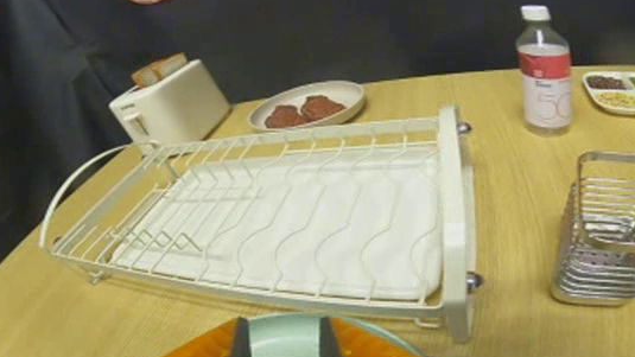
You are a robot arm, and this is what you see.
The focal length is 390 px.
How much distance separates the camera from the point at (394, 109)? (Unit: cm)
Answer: 58.2
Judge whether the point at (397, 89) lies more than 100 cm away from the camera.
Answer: no
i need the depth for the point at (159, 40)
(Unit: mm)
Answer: 867
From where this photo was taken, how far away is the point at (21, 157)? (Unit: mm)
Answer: 806
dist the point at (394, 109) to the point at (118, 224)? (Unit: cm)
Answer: 46.4
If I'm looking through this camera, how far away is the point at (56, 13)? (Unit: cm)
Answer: 85.2
